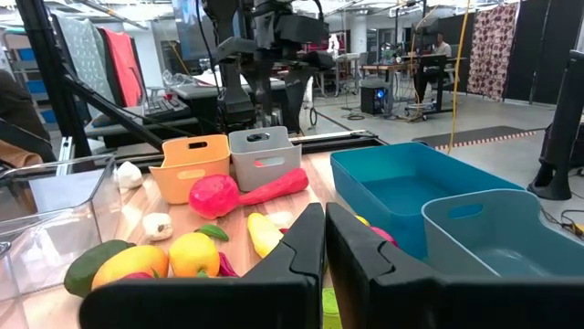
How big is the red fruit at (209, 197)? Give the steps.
Real size ≈ 7.9 cm
Endpoints: (190, 204), (238, 188)
Size in the image = √((238 − 190)² + (204 − 188)²) = 51 px
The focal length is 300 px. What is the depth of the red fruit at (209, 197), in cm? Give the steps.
Depth = focal length × real size ÷ size in the image = 300 × 7.9 ÷ 51 = 46.5 cm
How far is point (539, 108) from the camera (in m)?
5.095
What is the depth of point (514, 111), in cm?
499.3
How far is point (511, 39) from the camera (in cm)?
527.2
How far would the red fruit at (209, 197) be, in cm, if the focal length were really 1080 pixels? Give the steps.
Depth = focal length × real size ÷ size in the image = 1080 × 7.9 ÷ 51 = 167.3 cm
